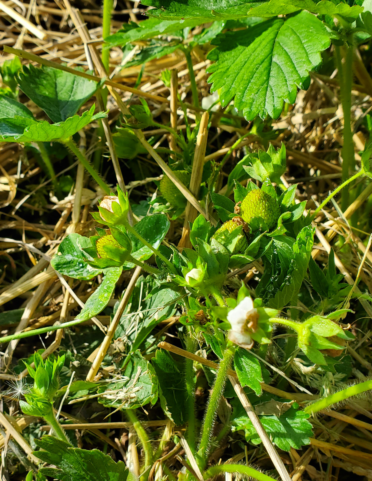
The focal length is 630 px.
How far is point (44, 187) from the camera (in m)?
0.332
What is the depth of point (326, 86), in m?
0.337
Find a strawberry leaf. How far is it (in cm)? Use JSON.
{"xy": [267, 63], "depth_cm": 26.2}
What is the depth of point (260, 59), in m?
0.264
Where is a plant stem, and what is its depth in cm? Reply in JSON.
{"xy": [347, 115], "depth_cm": 27.7}
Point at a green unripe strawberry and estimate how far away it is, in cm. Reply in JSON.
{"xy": [259, 210], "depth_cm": 22.3}
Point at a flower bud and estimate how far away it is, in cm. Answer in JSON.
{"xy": [113, 209], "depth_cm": 21.7}
